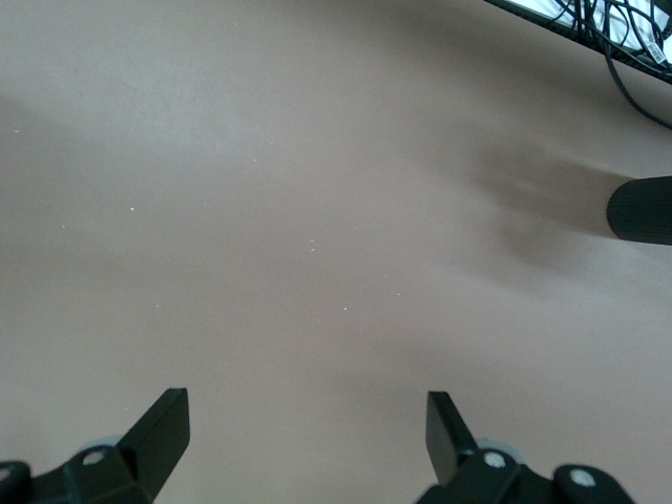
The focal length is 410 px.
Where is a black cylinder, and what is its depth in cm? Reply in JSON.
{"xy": [641, 210], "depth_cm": 53.7}
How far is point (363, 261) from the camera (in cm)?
61.1
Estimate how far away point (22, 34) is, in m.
0.553
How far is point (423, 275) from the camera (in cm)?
61.8
